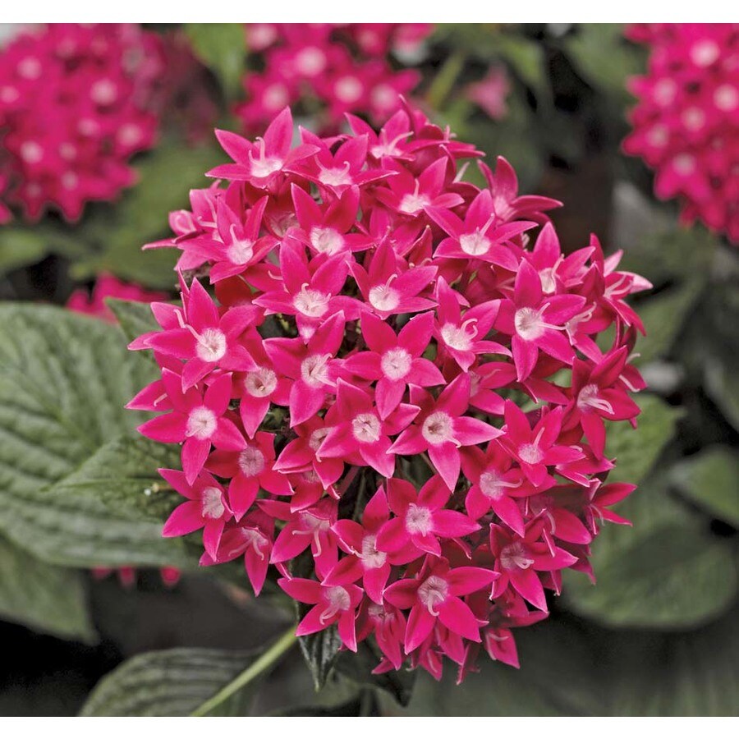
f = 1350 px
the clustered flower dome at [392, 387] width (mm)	86
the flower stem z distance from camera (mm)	256
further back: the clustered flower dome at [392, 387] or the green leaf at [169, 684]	green leaf
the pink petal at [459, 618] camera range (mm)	195
